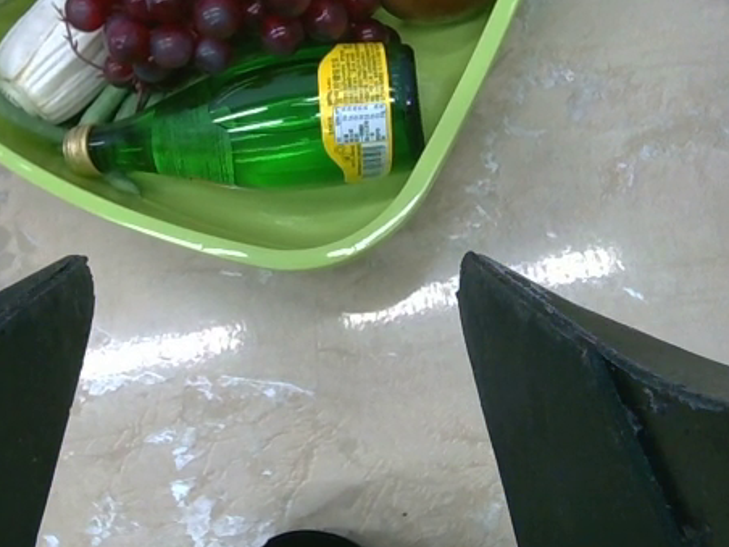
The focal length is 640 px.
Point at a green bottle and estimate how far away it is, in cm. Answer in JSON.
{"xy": [324, 115], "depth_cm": 28.1}
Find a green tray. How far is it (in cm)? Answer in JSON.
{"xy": [278, 231], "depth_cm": 33.5}
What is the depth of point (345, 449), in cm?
30.4
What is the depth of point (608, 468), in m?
0.081
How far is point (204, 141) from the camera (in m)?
0.318
